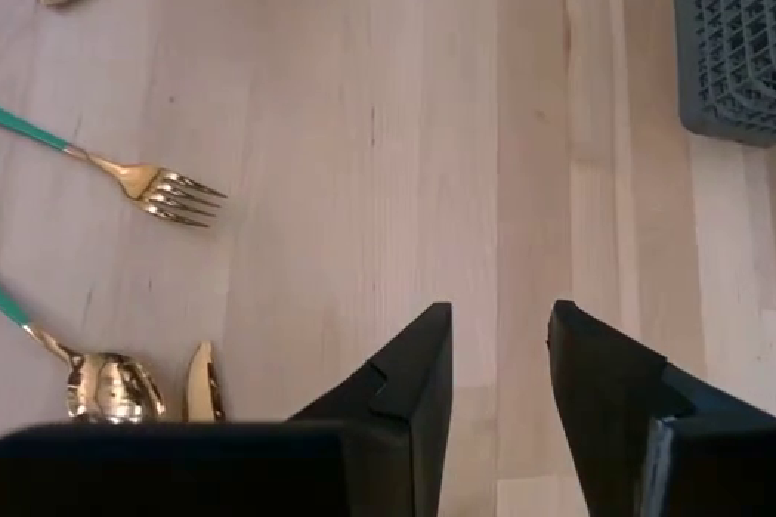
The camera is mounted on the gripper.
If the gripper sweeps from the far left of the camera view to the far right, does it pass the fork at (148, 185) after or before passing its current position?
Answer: Before
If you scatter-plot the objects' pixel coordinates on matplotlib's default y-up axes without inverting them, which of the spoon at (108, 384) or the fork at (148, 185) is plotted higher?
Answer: The spoon
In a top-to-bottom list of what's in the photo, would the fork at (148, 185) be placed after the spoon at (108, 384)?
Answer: No
